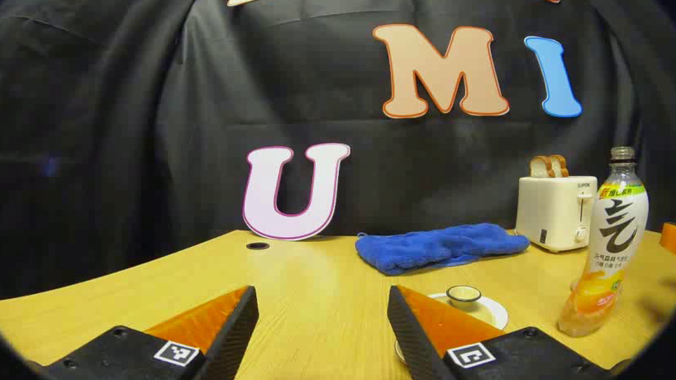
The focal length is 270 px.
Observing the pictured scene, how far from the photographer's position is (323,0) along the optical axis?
2.342 ft

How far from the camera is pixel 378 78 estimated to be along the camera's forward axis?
712mm

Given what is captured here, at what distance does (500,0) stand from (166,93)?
1.30m

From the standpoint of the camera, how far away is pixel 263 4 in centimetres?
76.5

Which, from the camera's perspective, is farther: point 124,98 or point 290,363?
point 124,98

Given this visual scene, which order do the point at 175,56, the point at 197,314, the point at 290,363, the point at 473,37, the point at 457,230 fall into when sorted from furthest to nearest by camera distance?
the point at 175,56 → the point at 473,37 → the point at 457,230 → the point at 290,363 → the point at 197,314

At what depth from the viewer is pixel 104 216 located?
1.783ft

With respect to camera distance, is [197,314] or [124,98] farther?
[124,98]

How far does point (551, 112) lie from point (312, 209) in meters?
0.87

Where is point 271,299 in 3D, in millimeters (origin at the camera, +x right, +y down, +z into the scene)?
(-92, 177, 336)

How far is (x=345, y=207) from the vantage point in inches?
30.81

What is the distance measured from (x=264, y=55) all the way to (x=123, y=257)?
89.3cm

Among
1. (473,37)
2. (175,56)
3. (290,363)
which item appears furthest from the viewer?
(175,56)

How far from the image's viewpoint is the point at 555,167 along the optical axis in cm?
48.0

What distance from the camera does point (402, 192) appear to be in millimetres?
756

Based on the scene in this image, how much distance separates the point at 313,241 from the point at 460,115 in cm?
58.9

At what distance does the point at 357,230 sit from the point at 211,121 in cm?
63.1

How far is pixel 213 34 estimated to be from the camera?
788 millimetres

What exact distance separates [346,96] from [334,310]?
0.66 m

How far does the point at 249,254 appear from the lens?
0.56 meters

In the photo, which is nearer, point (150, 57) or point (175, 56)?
point (150, 57)

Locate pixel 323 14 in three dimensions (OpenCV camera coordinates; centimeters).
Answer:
(-4.4, -68.0, 71.7)

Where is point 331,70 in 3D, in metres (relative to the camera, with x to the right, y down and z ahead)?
(-0.017, -0.419, 0.742)
